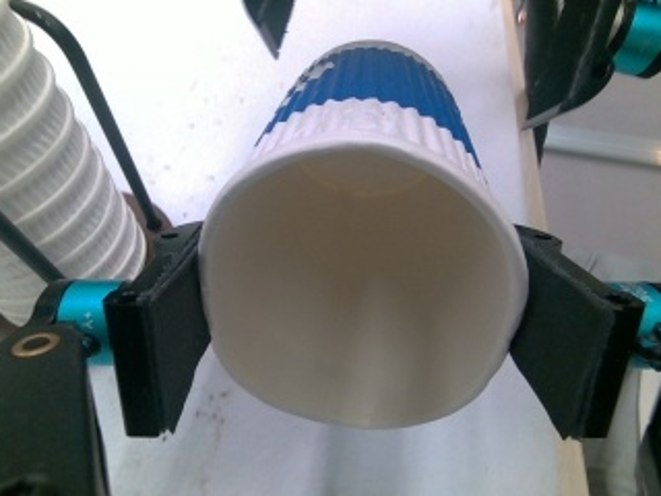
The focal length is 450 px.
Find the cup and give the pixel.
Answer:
[368, 300]

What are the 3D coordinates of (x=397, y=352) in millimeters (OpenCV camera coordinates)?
(15, 24, 105)

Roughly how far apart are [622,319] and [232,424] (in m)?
0.166

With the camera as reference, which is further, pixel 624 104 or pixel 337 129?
pixel 624 104

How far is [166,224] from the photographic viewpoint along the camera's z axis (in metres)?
0.247

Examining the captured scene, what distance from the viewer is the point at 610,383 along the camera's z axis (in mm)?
72

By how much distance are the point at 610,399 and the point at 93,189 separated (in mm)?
185

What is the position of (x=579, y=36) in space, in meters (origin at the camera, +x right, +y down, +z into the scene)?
(0.059, -0.051, 0.109)

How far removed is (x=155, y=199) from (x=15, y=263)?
11.4 cm

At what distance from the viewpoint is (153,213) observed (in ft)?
0.777

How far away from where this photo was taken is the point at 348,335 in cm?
11.1

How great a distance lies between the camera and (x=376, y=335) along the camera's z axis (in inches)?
4.34

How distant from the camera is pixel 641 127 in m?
1.226

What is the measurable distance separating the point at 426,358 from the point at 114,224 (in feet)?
0.518

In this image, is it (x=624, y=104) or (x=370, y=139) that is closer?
(x=370, y=139)

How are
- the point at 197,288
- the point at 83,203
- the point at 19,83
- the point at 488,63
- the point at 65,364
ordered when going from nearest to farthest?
the point at 65,364 → the point at 197,288 → the point at 19,83 → the point at 83,203 → the point at 488,63

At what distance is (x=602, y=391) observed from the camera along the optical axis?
0.239 feet

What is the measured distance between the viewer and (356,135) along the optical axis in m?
0.072
